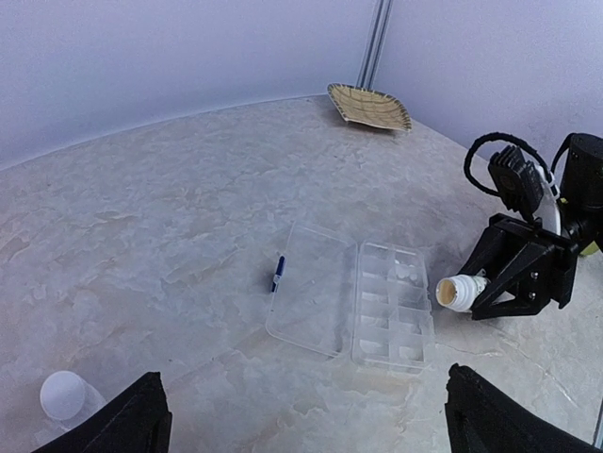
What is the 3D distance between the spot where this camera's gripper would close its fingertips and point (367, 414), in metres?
0.14

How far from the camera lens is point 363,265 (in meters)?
0.32

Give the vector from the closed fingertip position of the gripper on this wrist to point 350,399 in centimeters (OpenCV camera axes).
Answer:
(3.2, 7.1, 11.8)

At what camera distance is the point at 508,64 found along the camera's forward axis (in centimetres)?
56.9

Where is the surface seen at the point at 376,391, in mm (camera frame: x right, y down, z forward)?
(54, 119, 219)

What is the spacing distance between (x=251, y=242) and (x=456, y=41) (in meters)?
0.68

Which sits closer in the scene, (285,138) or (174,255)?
(174,255)

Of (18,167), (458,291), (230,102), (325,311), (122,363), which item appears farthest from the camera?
(230,102)

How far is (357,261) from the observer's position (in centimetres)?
32.3

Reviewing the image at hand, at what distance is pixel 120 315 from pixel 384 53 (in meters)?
0.85

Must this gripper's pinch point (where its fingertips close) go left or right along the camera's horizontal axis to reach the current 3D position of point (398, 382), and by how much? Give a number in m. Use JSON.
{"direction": "right", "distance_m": 0.071}

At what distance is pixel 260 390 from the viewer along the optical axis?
20.8 centimetres

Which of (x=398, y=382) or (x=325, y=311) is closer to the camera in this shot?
(x=398, y=382)

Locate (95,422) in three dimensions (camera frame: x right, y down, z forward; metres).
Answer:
(-0.051, 0.048, 0.061)

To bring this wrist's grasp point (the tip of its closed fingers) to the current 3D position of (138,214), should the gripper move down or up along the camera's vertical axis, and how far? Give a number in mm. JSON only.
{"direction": "up", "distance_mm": 64}

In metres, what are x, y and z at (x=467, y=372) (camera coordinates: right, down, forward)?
(0.049, 0.043, 0.083)

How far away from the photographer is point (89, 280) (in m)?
0.25

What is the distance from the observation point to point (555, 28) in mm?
455

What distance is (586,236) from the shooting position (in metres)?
0.25

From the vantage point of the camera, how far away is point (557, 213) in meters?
0.22

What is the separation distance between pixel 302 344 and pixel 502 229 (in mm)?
198

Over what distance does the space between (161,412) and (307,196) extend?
0.33 metres

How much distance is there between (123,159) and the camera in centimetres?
39.6

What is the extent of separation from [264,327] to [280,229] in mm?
120

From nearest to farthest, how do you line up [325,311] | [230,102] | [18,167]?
[325,311], [18,167], [230,102]

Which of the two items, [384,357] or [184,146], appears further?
[184,146]

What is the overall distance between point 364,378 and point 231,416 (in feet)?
0.33
